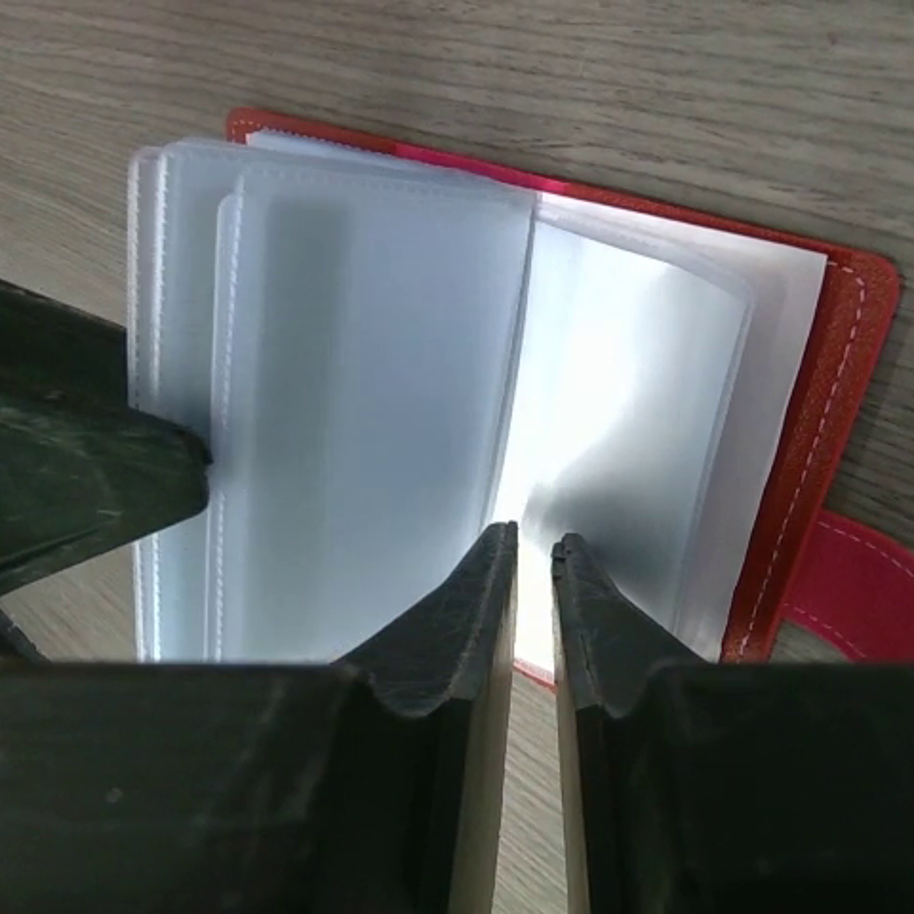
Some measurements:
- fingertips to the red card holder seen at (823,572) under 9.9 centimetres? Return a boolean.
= true
